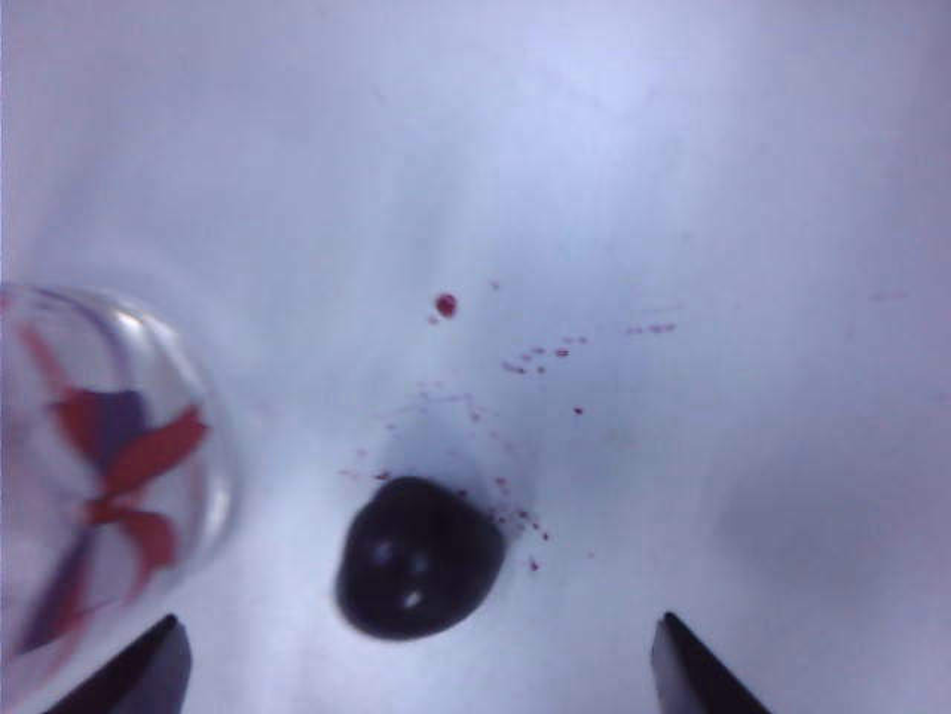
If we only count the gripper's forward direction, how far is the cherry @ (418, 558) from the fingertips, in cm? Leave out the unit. 1.4
